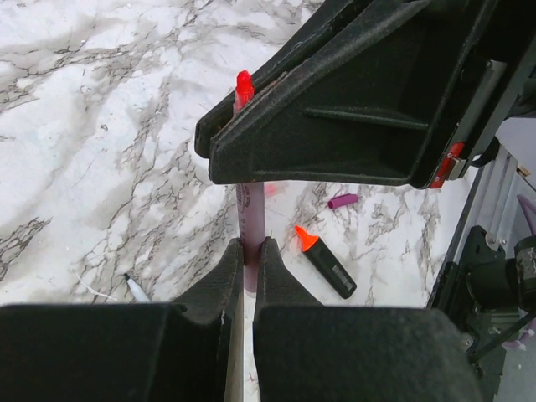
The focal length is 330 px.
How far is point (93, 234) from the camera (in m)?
0.288
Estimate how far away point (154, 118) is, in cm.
34.8
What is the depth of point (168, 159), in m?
0.340
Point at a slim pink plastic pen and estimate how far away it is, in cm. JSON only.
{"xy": [249, 193], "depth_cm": 12.2}
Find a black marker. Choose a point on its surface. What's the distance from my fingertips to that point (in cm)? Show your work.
Where the fingertips would meet: at (255, 246), depth ≈ 14.9 cm
Black marker: at (315, 249), depth ≈ 36.1 cm
Forward = object depth − fingertip depth = 36.1 − 14.9 = 21.2 cm
Right of the fingertips ≈ 5.6 cm
Down from the fingertips ≈ 3.0 cm
Distance = √(forward² + right² + down²) = √(21.2² + 5.6² + 3.0²) = 22.1 cm
